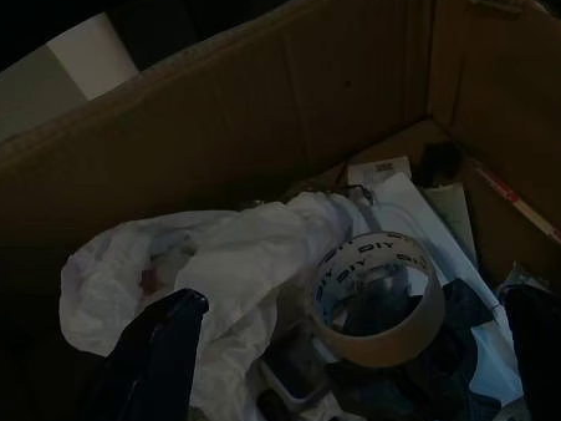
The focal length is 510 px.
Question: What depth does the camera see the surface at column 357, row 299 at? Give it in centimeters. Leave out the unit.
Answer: 30.8

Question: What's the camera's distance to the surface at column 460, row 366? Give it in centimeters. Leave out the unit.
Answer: 27.3

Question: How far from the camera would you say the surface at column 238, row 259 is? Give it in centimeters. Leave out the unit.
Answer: 29.7

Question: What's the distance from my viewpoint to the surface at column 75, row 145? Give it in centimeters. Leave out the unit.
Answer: 31.5

